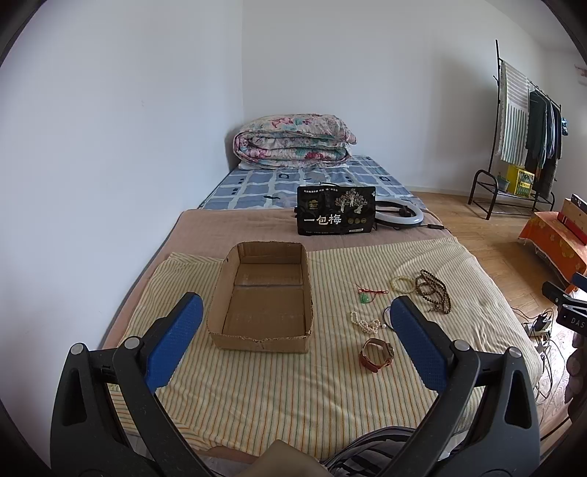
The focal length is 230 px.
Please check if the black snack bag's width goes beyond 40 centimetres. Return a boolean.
False
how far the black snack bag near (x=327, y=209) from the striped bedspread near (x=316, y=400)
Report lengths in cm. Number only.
49.9
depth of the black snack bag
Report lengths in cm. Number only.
65.2
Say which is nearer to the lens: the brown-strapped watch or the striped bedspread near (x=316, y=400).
striped bedspread
